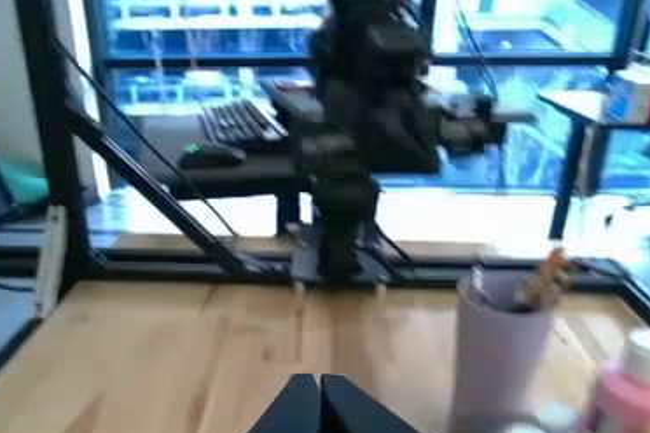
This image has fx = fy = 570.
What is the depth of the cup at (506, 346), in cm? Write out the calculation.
True size ≈ 6.4 cm
Opposite edges: (457, 344), (542, 349)
Apparent size = √((542 - 457)² + (349 - 344)²) = 85 px
Distance = focal length × true size / apparent size = 570 × 6.4 / 85 = 42.9 cm
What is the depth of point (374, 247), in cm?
78.8
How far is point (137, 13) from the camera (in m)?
3.351
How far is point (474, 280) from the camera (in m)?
0.483
